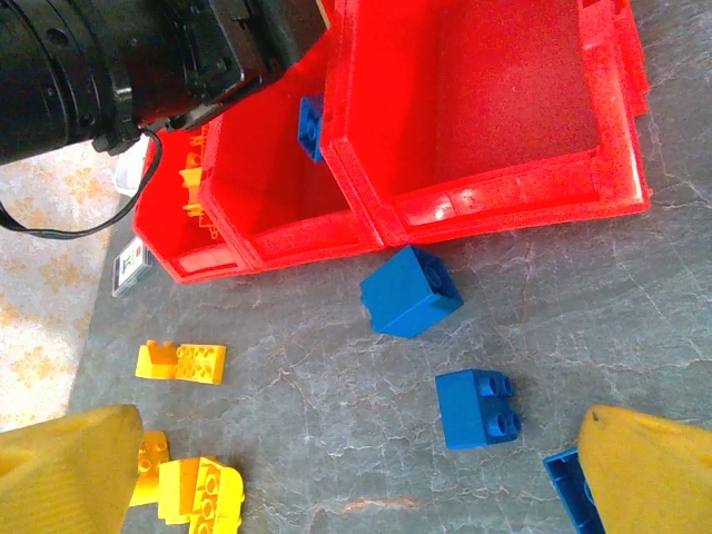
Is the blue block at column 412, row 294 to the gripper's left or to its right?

right

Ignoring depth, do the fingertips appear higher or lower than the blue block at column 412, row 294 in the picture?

lower

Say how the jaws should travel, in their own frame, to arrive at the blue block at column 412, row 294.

right: 25 mm, down: 37 mm and forward: 121 mm

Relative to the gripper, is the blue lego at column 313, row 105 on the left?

yes

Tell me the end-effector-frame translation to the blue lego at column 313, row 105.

left: 35 mm, up: 38 mm and forward: 265 mm

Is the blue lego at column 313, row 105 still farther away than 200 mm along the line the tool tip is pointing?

yes

